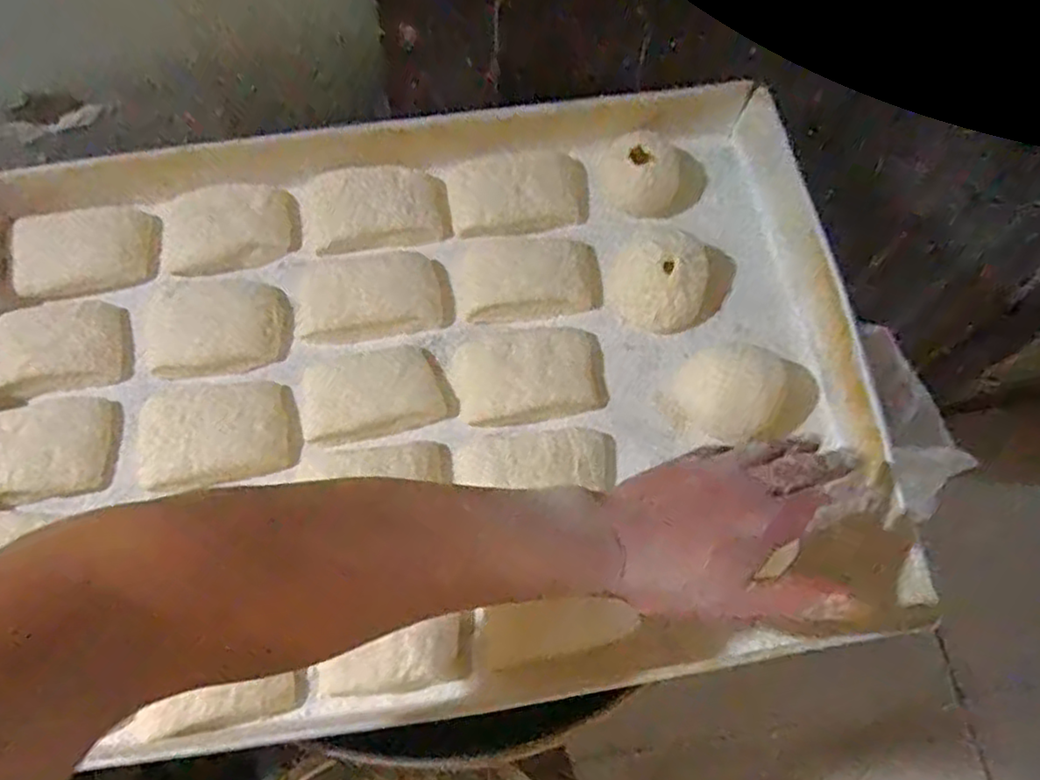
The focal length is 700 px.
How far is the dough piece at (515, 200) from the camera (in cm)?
54.2
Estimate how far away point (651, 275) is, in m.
0.49
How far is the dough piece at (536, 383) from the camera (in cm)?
49.6
